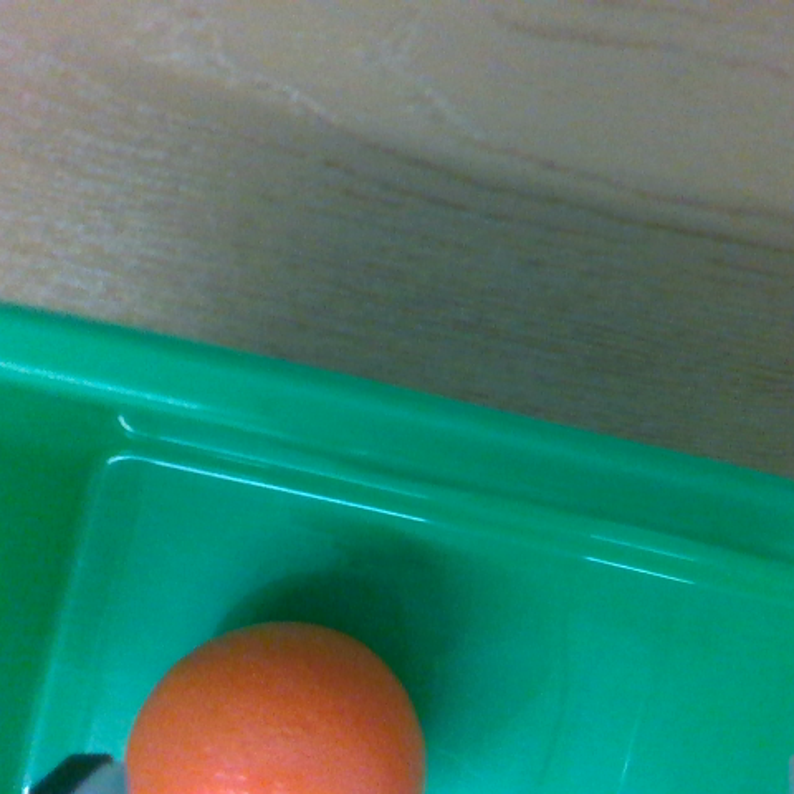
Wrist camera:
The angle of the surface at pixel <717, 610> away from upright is 88°.
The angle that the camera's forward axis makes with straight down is 3°.
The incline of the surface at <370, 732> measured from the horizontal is 58°.
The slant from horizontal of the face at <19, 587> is 79°.
